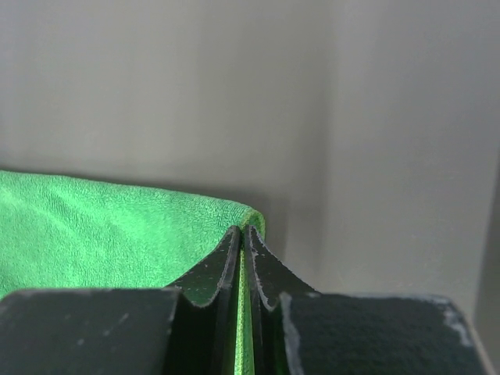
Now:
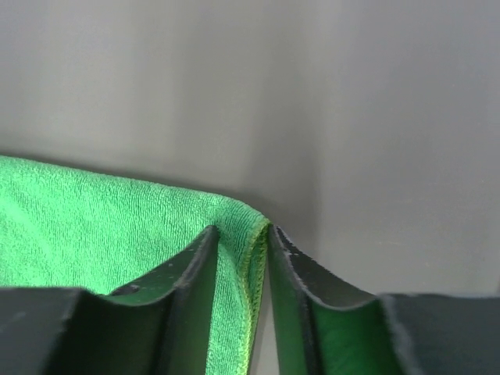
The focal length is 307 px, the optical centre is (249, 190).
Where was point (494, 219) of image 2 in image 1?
[463, 197]
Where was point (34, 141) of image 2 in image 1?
[68, 161]
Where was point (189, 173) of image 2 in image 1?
[191, 177]
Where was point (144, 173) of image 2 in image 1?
[155, 180]
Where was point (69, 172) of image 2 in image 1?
[94, 186]
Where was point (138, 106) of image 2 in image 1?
[147, 125]
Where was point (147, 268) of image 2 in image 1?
[162, 263]
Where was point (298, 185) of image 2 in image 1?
[283, 180]
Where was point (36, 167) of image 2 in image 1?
[70, 184]
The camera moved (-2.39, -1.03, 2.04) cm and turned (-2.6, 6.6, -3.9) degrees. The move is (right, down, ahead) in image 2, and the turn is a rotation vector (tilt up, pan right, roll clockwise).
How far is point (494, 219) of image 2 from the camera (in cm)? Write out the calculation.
In image 1: (463, 197)
Lens distortion: small
Corrected for the turn = (463, 197) rotated by (2.6, -6.6, 3.9) degrees = (414, 195)
Parallax in x = 414 - 494 = -80 px
Pixels from centre = 414 - 249 = 165 px
Depth = (focal length × move right - pixels from centre × move ahead) / parallax = (307 × (-2.39) - 165 × 2.04) / (-80) = (-733.73 - 336.6) / (-80) = -1070.33 / (-80) = 13.4 cm
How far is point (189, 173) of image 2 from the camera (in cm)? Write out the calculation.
In image 1: (191, 177)
Lens distortion: small
Corrected for the turn = (191, 177) rotated by (2.6, -6.6, 3.9) degrees = (155, 157)
Parallax in x = 155 - 189 = -34 px
Pixels from centre = 155 - 249 = -94 px
Depth = (focal length × move right - pixels from centre × move ahead) / parallax = (307 × (-2.39) - (-94) × 2.04) / (-34) = (-733.73 - (-191.76)) / (-34) = -541.97 / (-34) = 15.9 cm
